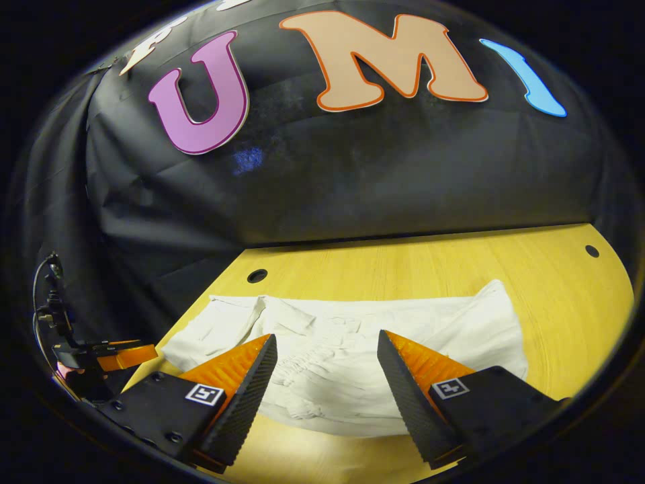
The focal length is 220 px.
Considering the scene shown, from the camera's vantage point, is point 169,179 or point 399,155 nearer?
point 399,155

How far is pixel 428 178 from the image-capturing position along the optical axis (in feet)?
1.290

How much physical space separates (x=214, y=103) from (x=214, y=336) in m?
0.588

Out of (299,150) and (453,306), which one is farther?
(299,150)

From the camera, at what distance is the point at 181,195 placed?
51.4cm

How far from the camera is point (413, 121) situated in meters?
0.320

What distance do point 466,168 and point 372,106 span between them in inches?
9.33

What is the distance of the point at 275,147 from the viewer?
1.329 ft

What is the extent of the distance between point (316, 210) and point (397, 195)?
19.4cm

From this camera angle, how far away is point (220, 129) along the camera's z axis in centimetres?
37.5

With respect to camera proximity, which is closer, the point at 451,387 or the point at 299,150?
the point at 451,387

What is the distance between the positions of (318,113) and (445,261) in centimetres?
43.4

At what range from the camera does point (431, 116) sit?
0.996ft

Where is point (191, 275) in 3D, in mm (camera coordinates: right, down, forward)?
(-491, 140, 688)

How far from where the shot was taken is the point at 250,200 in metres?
0.511

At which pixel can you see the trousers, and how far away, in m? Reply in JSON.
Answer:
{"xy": [349, 336], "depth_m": 0.330}

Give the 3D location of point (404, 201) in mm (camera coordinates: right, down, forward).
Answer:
(181, -103, 443)

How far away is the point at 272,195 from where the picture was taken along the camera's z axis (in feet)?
1.618
